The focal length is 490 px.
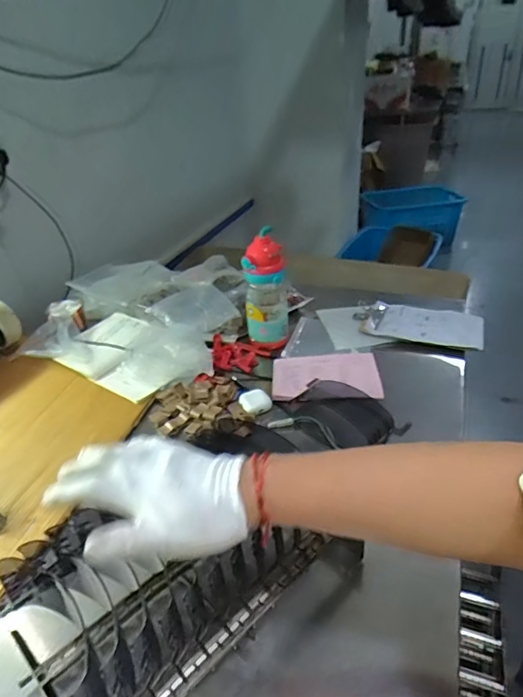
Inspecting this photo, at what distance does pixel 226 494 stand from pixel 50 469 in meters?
0.395

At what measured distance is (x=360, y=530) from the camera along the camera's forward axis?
37.4 centimetres

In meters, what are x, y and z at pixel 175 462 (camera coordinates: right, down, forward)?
(-0.070, 0.093, 0.398)

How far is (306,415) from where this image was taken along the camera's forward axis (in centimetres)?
72.1

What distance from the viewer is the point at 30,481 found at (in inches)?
25.51

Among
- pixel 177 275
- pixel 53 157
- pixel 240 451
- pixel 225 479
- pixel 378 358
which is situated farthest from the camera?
pixel 53 157

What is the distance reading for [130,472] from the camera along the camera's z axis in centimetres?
38.4

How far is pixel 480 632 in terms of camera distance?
41.03 inches

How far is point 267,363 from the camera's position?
0.876 metres

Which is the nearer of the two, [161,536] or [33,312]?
[161,536]

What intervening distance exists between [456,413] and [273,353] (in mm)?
326

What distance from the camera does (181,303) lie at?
3.058ft

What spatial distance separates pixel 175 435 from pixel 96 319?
1.337ft

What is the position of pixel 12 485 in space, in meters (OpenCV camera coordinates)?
(-0.330, 0.182, 0.646)

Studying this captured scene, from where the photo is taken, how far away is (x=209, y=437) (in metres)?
0.712

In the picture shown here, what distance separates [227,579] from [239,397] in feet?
1.174

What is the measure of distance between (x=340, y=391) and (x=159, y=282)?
0.455 metres

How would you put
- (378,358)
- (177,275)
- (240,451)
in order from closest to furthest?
1. (240,451)
2. (378,358)
3. (177,275)

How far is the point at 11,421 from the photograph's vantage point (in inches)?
29.74

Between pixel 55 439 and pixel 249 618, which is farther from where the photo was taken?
pixel 55 439

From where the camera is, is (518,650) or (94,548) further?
(518,650)

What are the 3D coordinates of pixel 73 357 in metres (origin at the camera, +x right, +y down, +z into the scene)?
(-0.330, 0.016, 0.855)

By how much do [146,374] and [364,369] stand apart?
0.362 m
